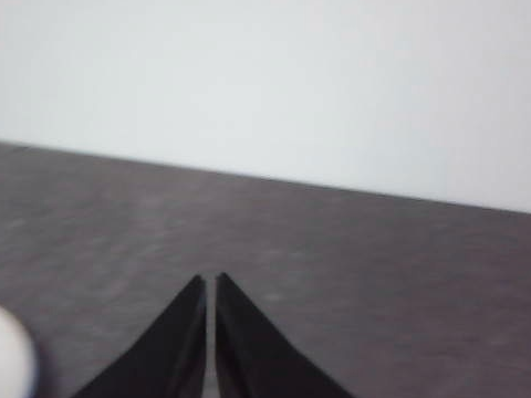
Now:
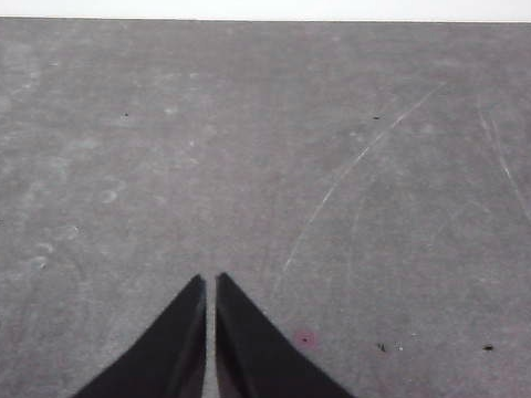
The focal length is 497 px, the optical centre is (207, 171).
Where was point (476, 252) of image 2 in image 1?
out of view
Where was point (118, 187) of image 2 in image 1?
hidden
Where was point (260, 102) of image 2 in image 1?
[362, 300]
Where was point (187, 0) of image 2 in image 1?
[300, 167]
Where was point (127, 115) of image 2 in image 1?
hidden
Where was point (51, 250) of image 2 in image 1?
out of view
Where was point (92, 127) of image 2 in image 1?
hidden
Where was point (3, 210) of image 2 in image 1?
hidden
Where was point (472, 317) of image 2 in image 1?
out of view
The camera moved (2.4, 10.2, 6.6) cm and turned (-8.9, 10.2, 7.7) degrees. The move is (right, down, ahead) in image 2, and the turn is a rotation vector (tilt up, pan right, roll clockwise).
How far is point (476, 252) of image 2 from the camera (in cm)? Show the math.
Same point in image 1: out of view, so can't triangulate
Estimated depth ≈ 30.6 cm
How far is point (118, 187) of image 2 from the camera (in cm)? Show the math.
Same point in image 1: hidden, so can't triangulate
Estimated depth ≈ 36.4 cm
